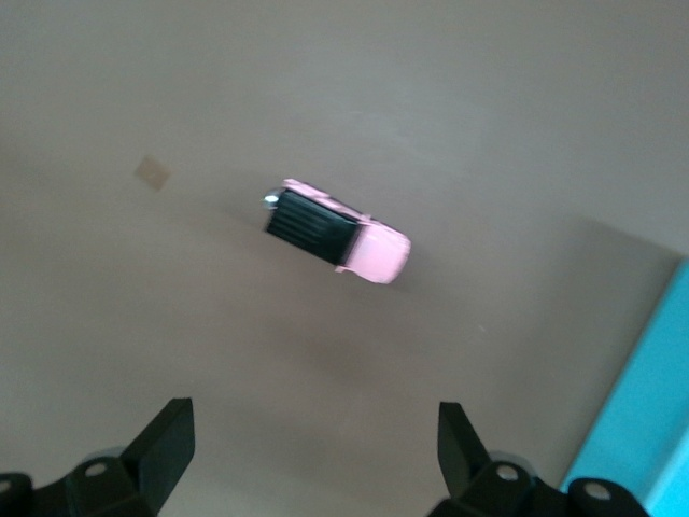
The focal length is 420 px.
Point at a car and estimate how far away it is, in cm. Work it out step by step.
Pixel: (346, 237)
Opposite edges: (320, 257), (347, 206)
Size in the image = √((347 − 320)² + (257 − 206)²) = 58 px
Real size ≈ 5.0 cm
Distance = focal length × real size ÷ size in the image = 420 × 5.0 ÷ 58 = 36.2 cm
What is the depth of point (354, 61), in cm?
36.5
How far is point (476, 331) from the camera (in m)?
0.406
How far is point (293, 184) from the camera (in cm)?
36.4
